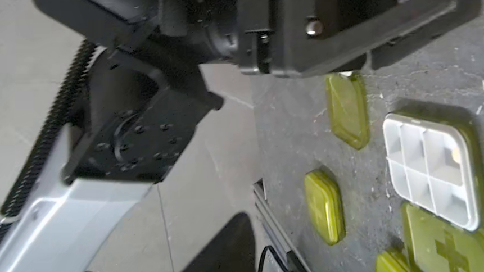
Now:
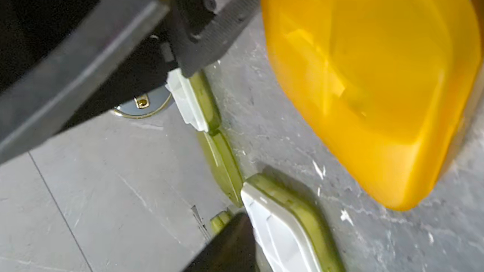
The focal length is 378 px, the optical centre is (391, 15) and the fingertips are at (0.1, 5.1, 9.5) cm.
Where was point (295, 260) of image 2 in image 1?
[447, 166]
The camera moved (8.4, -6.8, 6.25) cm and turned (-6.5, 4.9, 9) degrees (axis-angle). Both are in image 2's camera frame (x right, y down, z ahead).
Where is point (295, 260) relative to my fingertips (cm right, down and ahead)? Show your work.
Same point in image 1: (447, 166)
Lens distortion: small
Corrected for the turn = (447, 166) rotated by (6.5, -4.9, -9) degrees = (431, 110)
Shift in y = 110 - 260 = -150 px
Pixels from centre = 110 - 15 = 95 px
Depth = (focal length * move down - pixels from centre * move ahead) / shift = (378 * (-6.8) - 95 * 6.25) / (-150) = (-2570.4 - 593.75) / (-150) = -3164.15 / (-150) = 21.1 cm
Right of the camera ≈ -5.4 cm
Down from the camera ≈ 12.8 cm
From the fingertips = (right, down, depth) - fingertips = (-5.4, 12.8, 21.1) - (0.1, 5.1, 9.5) = (-5.5, 7.7, 11.6) cm
Between the fingers? no
